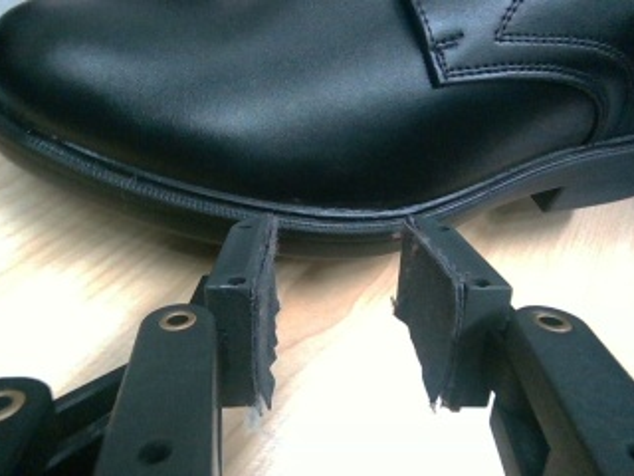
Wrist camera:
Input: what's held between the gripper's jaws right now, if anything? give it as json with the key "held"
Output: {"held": null}
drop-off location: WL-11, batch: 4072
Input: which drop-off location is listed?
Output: WL-11
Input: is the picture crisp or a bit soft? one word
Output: soft
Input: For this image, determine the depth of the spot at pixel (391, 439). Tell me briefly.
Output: The spot at pixel (391, 439) has a depth from the camera of 14.1cm.
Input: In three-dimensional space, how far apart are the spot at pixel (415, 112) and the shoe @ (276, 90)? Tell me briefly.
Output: The 3D distance between the spot at pixel (415, 112) and the shoe @ (276, 90) comes to 4.3cm.
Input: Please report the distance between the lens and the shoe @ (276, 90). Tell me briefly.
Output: Seen from the camera, the shoe @ (276, 90) lies at a depth of 12.6cm.
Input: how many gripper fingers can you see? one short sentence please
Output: there are two gripper fingers in view.
